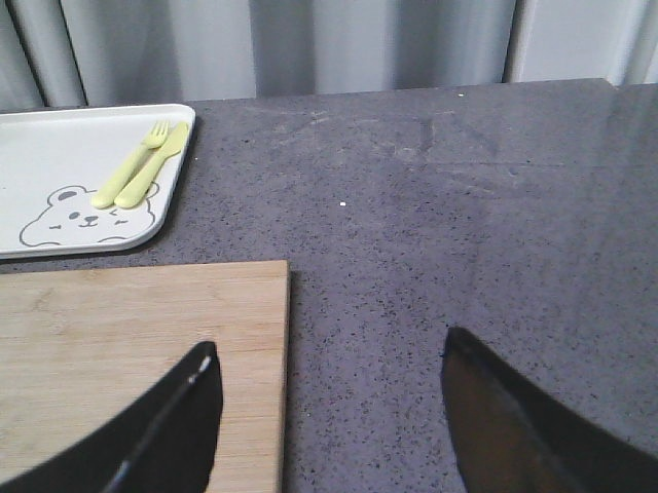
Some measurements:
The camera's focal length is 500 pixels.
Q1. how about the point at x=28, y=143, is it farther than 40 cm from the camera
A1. yes

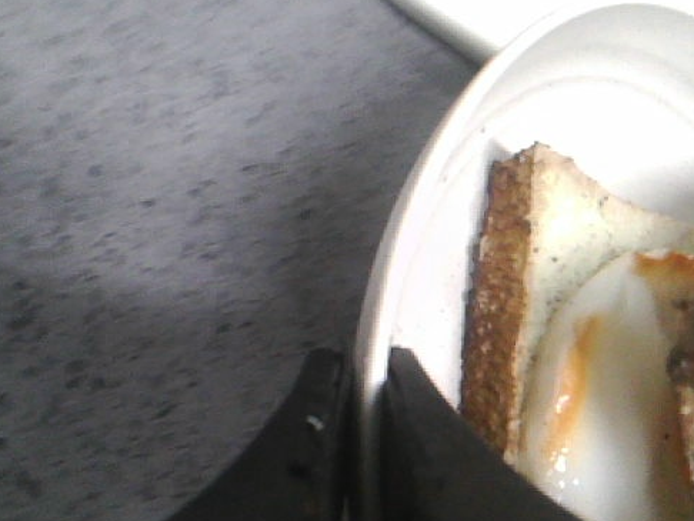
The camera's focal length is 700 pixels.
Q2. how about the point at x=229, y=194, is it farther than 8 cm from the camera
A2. yes

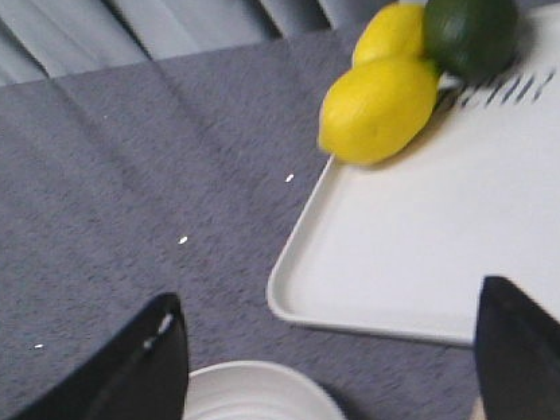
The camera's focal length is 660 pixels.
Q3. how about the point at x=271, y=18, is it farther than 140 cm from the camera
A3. no

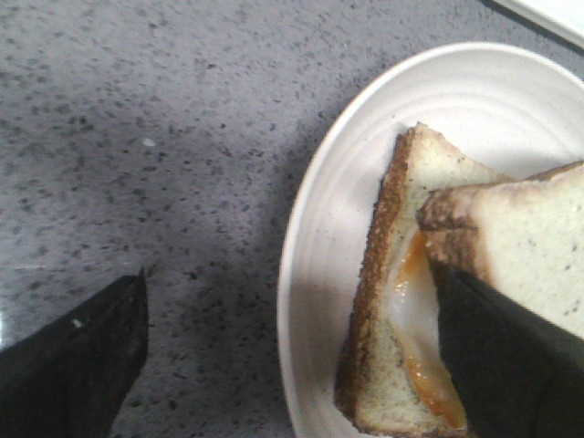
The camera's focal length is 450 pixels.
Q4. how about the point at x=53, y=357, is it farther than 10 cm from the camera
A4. no

